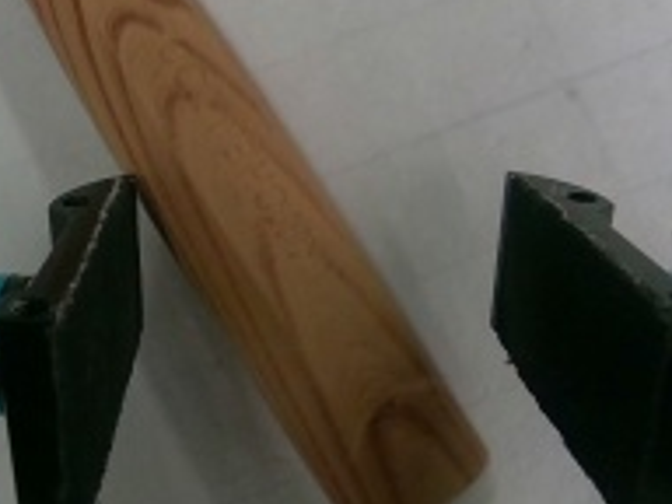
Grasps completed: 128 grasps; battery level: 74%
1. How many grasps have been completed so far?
So far, 128 grasps have been completed.
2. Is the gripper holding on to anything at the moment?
Nothing, it's open.
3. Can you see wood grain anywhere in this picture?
Yes, clearly.
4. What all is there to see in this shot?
A brown wooden piece with dark grain lies on a pale surface marked with faint lines, with two dark gripper fingers at the sides.
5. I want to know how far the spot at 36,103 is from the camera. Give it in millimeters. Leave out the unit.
112
